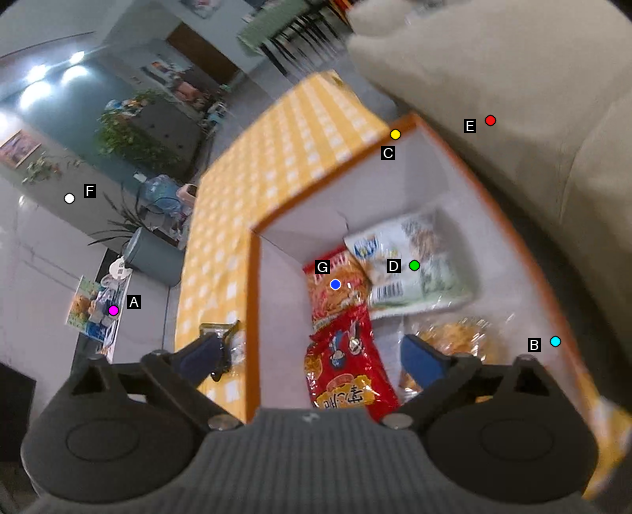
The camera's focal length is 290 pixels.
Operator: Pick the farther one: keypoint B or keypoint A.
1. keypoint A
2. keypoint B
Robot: 1.
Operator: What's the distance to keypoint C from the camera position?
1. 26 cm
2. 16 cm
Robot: 1.
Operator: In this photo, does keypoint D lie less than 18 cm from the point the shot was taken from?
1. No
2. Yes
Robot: 1.
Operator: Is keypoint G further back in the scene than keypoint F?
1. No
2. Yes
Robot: 1.
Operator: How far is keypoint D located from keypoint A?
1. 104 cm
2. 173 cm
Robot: 2.
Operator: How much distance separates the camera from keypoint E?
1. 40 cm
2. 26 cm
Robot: 1.
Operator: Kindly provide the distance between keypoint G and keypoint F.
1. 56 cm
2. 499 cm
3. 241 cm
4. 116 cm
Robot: 3.
